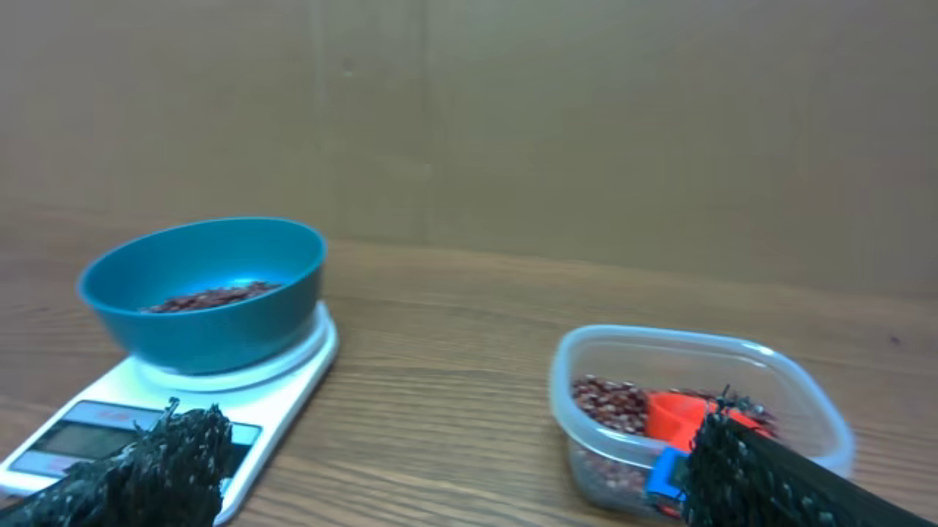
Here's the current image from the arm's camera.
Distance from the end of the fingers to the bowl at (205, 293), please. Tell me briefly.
The bowl at (205, 293) sits 15.6 in from the gripper's fingertips.
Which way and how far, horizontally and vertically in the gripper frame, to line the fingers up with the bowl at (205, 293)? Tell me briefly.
Go 9.1 in left and 5.1 in down.
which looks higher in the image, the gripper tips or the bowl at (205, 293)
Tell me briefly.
The bowl at (205, 293) is higher in the image.
